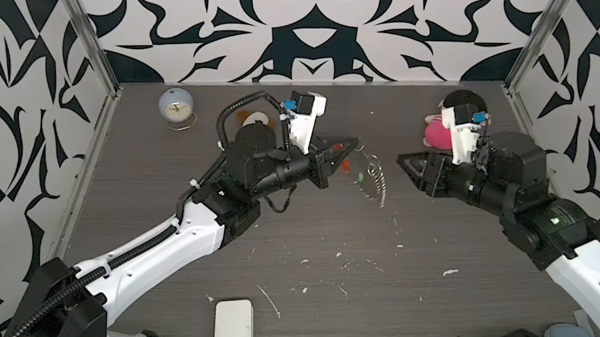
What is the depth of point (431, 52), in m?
1.214
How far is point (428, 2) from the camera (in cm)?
109.5
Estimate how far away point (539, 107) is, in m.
1.168
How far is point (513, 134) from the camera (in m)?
0.563
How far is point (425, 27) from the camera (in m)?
1.147
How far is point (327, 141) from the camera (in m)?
0.665
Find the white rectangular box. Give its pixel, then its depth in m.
(233, 318), 0.781 m
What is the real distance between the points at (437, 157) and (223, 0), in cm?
70.4
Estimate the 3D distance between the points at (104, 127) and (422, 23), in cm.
93.0
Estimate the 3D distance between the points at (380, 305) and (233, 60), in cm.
75.6
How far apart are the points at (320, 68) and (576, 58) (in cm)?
64.6
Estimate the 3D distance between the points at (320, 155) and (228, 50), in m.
0.668
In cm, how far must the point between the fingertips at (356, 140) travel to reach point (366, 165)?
4.8
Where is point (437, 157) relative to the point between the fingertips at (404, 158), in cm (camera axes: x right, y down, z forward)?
2.4, -0.8, -10.1
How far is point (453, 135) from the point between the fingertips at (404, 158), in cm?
10.5
